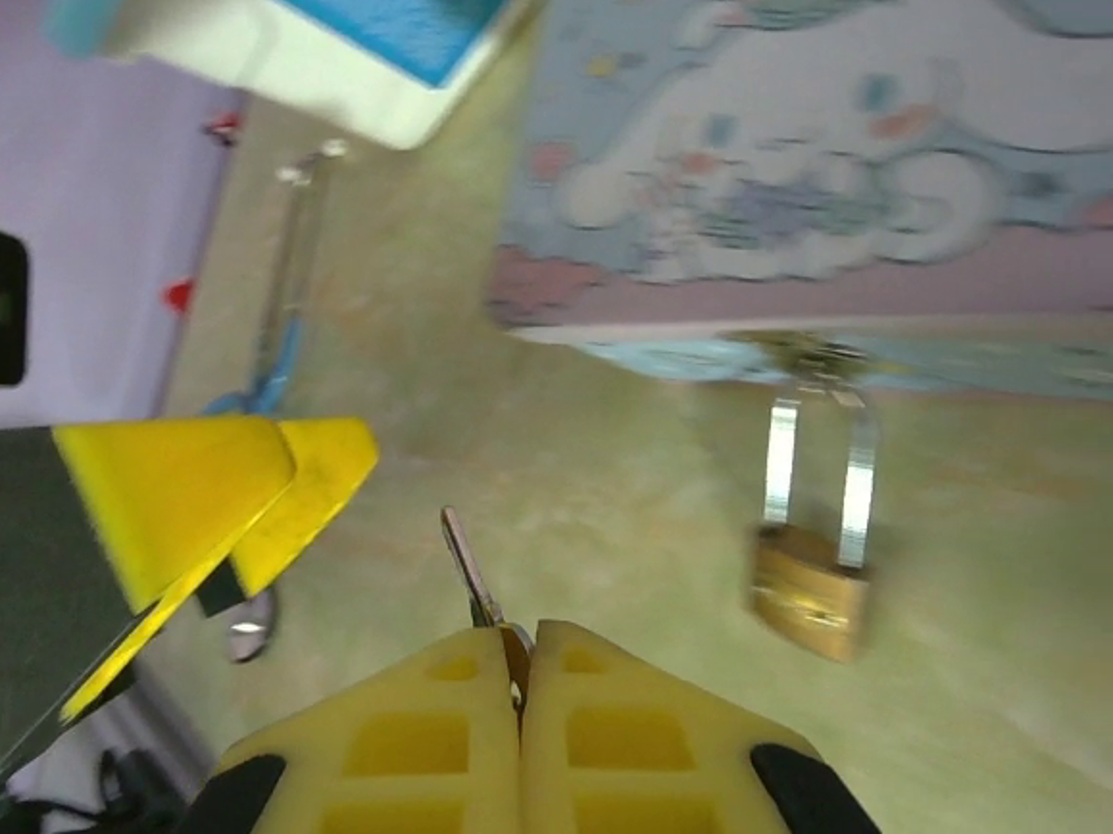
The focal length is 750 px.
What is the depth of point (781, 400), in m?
0.22
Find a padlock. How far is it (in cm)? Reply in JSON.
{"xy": [812, 575], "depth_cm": 18.2}
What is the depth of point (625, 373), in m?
0.27
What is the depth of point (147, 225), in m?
0.70
